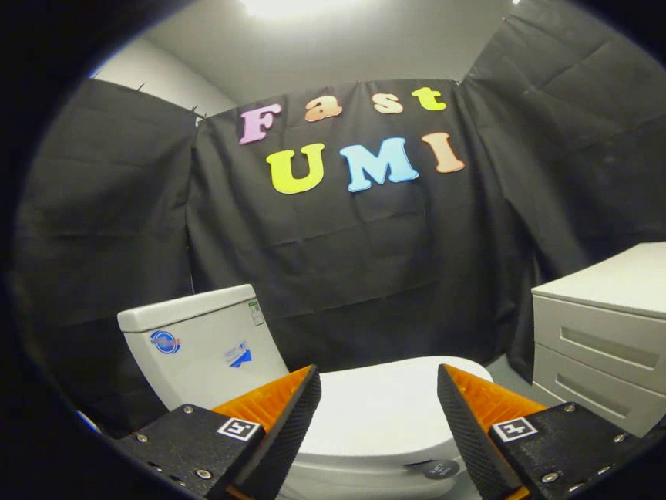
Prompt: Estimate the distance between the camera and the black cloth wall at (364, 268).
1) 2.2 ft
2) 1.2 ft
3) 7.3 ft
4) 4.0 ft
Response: 4)

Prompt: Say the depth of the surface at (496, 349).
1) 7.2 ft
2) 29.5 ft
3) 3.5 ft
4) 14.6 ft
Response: 3)

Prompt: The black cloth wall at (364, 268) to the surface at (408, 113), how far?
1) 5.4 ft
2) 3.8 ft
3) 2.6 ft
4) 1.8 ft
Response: 2)

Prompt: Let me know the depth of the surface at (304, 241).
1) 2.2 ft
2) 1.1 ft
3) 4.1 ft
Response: 3)

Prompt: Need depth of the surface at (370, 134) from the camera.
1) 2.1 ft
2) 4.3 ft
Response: 2)

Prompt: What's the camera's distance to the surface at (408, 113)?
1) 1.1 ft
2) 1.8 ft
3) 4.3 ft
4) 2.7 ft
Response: 3)

